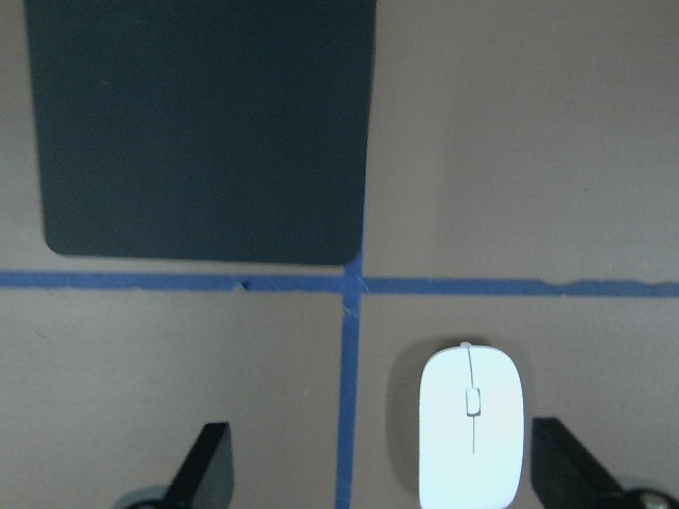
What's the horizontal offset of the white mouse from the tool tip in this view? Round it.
Right by 6cm.
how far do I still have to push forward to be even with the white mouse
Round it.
11cm.
